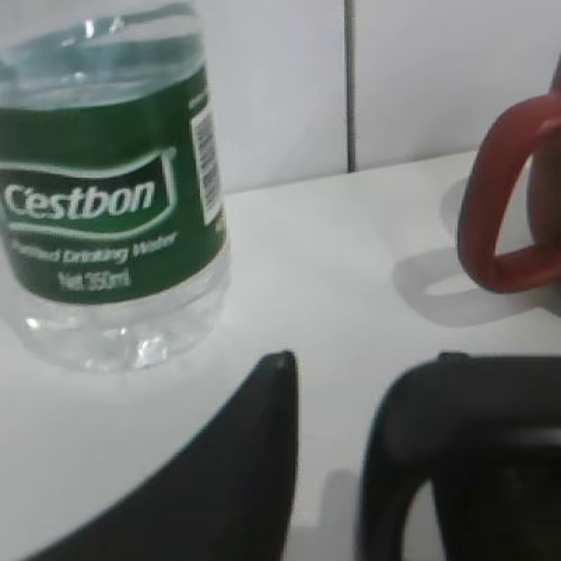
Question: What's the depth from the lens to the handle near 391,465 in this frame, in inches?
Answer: 3 inches

